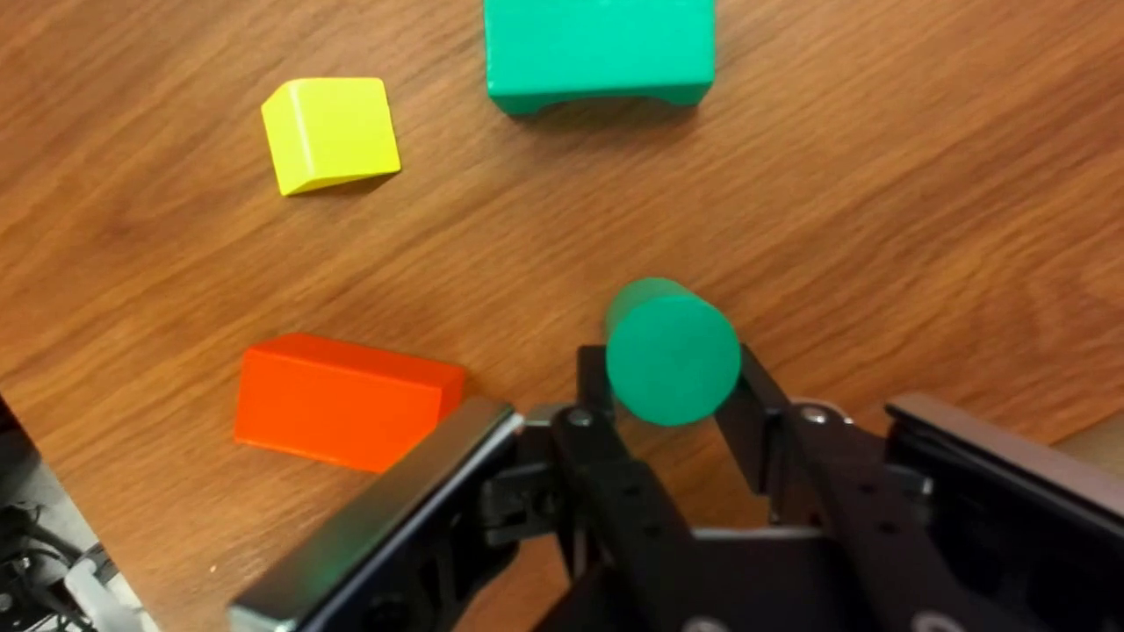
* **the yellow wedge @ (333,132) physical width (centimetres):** 4
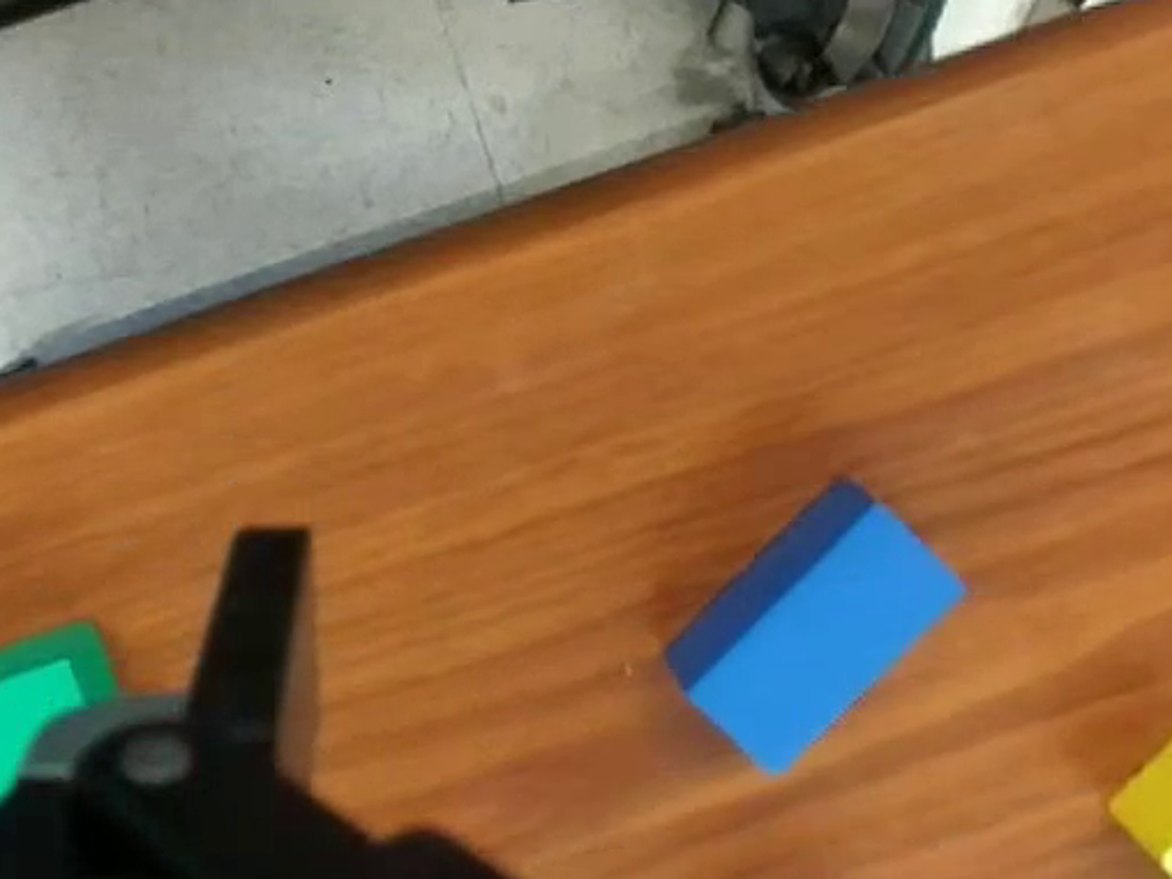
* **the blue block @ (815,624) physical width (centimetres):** 4
